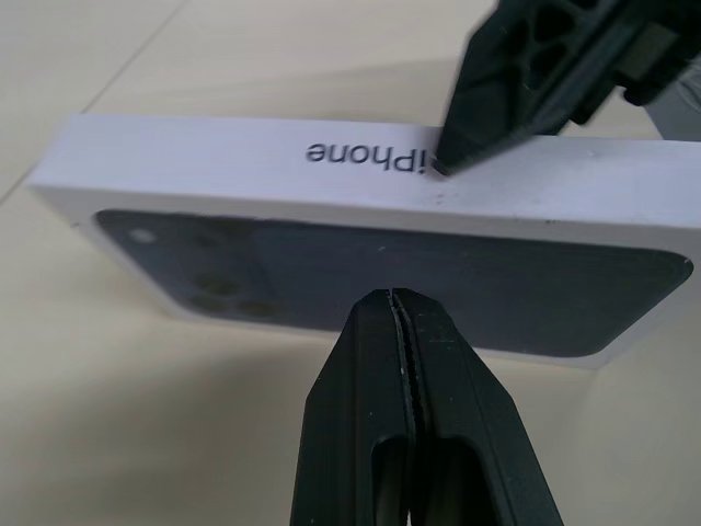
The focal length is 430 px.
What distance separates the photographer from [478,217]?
0.096 meters

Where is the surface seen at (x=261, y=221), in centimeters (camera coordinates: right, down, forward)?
(-2.3, -1.1, 11.2)

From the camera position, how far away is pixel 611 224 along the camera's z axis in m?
0.091

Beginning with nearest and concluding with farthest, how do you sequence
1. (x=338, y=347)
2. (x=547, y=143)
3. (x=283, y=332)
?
(x=338, y=347)
(x=547, y=143)
(x=283, y=332)

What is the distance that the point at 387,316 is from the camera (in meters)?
0.078

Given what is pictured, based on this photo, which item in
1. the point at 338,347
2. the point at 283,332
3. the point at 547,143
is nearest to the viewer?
the point at 338,347

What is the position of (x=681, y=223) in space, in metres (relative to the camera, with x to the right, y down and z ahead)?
(0.069, -0.009, 0.088)

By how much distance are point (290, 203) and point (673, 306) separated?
0.105m

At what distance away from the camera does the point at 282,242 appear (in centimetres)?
11.8

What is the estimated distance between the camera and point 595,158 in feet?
0.315

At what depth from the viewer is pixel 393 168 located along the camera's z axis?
10.3 cm

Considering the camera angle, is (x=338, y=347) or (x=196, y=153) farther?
(x=196, y=153)

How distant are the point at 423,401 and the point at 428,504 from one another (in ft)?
0.053

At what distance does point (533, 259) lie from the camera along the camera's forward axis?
0.105 metres

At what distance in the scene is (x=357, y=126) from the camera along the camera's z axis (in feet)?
0.364

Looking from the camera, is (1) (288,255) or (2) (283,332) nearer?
(1) (288,255)

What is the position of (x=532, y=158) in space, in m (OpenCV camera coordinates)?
(0.042, -0.024, 0.098)

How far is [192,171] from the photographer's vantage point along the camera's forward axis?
0.111m

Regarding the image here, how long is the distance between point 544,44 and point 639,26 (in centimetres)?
2.9

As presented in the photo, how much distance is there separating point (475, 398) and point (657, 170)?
7.1 centimetres

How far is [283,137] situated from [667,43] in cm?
9.7

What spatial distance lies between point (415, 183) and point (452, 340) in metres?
0.043
